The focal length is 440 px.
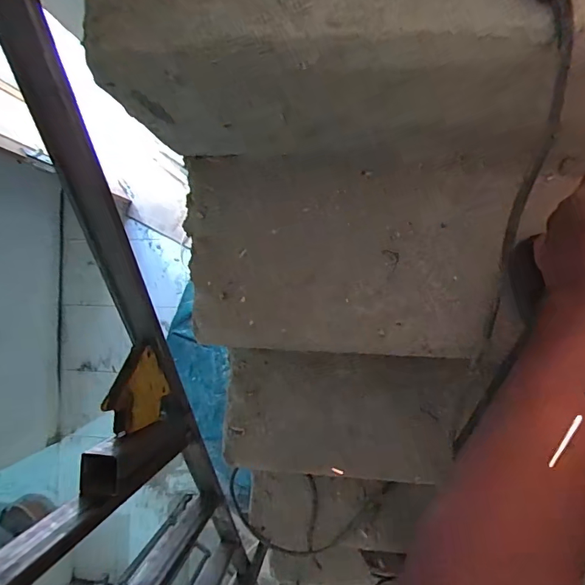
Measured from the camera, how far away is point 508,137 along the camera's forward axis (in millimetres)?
515

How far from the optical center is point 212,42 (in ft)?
1.085

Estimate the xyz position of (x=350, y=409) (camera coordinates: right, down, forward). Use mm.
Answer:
(97, 195, 742)

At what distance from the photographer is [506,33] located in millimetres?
307

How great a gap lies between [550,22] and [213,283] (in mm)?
415

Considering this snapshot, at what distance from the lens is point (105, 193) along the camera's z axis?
358mm

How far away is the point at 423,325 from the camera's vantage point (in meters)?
0.526

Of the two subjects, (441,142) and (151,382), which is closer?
(151,382)

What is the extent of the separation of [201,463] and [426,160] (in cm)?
50.4

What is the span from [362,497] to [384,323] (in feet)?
1.898

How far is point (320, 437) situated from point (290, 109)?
554 millimetres

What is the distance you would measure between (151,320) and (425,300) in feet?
1.020

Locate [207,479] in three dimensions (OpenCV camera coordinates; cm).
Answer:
(-12.5, 27.4, 65.1)

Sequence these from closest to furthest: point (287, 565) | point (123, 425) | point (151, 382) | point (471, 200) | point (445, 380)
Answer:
1. point (123, 425)
2. point (151, 382)
3. point (471, 200)
4. point (445, 380)
5. point (287, 565)

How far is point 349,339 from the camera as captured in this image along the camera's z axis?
0.540 meters

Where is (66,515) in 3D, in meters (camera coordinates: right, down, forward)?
(-0.172, 0.169, 0.338)

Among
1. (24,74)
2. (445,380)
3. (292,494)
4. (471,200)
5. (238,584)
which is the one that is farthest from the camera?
(292,494)

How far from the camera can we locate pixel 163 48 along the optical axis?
0.342 metres

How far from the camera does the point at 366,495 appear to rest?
95.0 cm

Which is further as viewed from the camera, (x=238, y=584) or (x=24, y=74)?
(x=238, y=584)

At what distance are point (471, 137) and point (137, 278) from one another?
410 millimetres

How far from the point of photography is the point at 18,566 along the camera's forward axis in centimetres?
27.6

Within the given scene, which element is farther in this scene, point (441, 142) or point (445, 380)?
point (445, 380)
